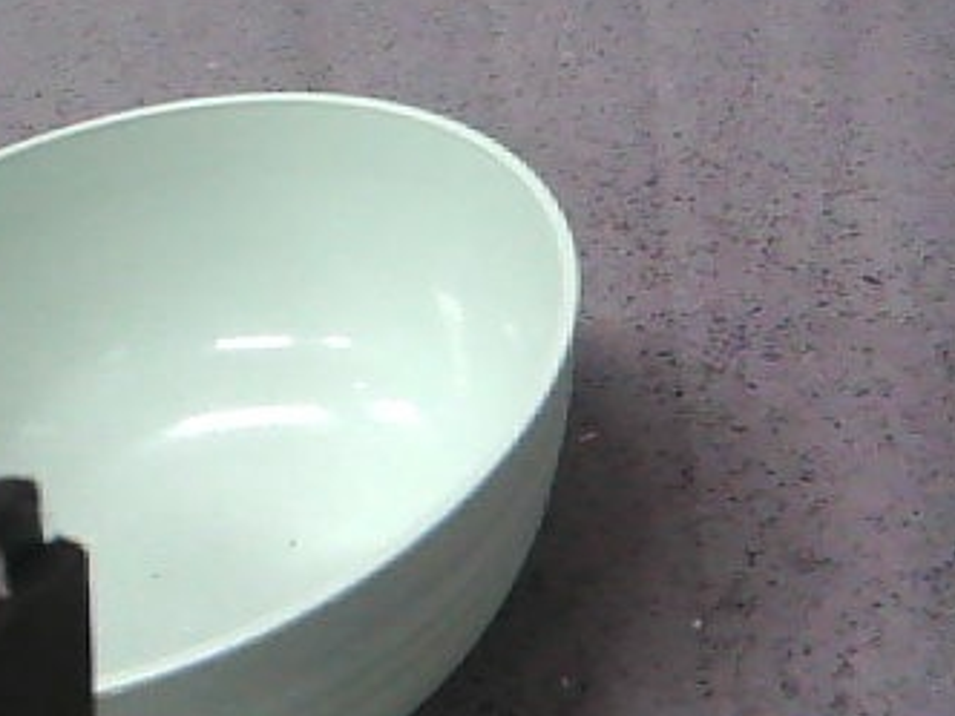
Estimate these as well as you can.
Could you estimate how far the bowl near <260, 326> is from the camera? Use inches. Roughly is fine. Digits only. 16
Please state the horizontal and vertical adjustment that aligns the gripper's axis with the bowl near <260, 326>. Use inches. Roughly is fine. left by 3; down by 4
